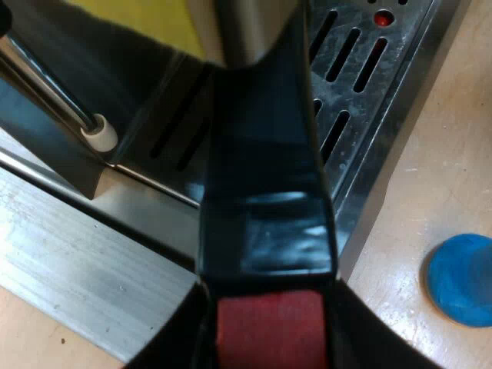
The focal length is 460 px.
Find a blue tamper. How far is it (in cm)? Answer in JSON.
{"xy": [460, 280], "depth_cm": 24.6}
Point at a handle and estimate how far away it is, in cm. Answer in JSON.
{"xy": [264, 177], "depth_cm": 9.1}
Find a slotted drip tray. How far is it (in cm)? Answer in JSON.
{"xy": [362, 69], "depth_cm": 25.0}
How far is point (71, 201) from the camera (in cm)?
24.4
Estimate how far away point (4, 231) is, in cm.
24.1
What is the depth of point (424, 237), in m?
0.275
